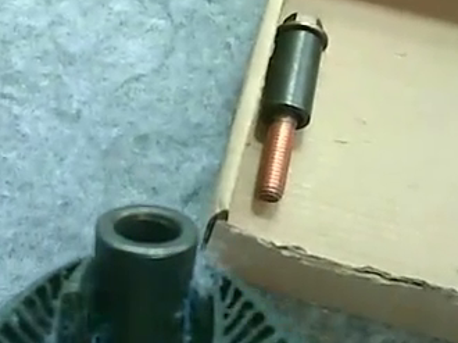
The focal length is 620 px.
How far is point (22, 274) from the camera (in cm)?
20.4
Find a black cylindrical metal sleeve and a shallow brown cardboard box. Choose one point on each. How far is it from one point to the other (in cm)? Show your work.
Black cylindrical metal sleeve: pixel (138, 278), depth ≈ 11.2 cm
Shallow brown cardboard box: pixel (440, 208), depth ≈ 22.4 cm
Difference in the image plane ≈ 10.2 cm
Depth difference = 22.4 - 11.2 = 11.2 cm
Straight-line distance = √(difference in the image plane² + depth difference²) = √(10.2² + 11.2²) = 15.1 cm
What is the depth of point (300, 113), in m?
0.222
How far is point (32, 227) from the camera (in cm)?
21.1
